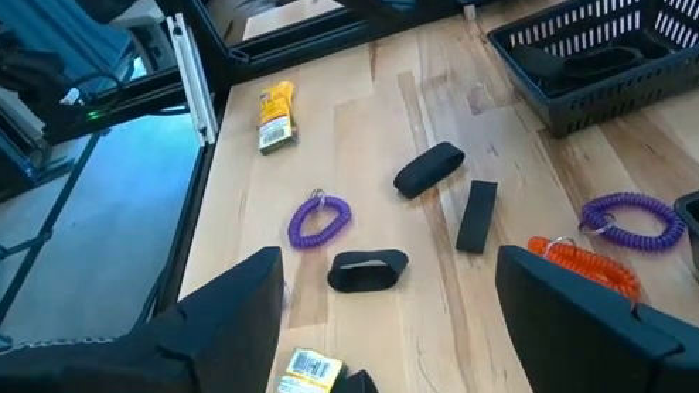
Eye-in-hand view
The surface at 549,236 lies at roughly 30.7 centimeters from the camera.
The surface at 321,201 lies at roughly 39.1 centimeters from the camera.
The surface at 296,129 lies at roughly 47.8 centimeters from the camera.
